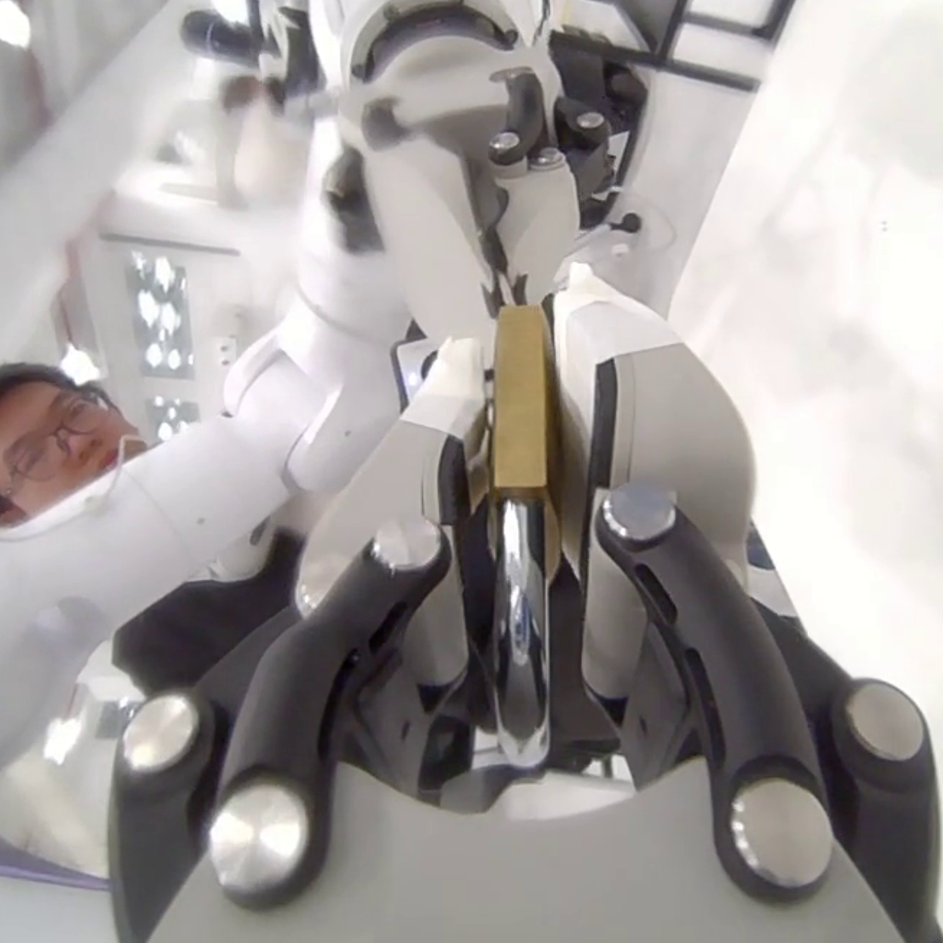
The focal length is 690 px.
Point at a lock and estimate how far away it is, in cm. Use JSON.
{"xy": [516, 445], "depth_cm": 9.8}
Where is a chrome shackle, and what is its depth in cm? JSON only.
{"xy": [516, 612], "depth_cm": 9.8}
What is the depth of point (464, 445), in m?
0.100
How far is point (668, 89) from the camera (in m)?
2.046
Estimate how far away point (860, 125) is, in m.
0.354
